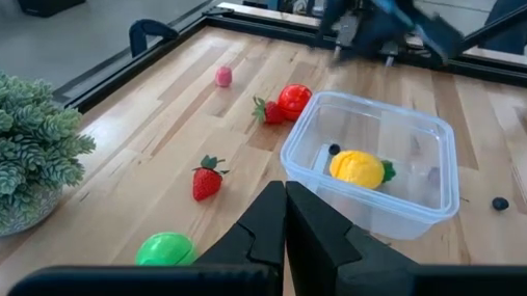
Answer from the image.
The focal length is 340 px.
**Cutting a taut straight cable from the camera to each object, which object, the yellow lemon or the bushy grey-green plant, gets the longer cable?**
the yellow lemon

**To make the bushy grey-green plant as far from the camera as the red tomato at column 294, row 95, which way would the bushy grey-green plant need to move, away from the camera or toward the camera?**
away from the camera

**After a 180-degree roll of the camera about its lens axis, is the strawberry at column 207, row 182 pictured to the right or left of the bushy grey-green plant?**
left

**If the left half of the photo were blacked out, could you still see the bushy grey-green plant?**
no

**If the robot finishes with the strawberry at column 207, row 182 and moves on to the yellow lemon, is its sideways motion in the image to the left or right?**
right

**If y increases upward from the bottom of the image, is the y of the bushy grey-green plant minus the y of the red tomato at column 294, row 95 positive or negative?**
negative

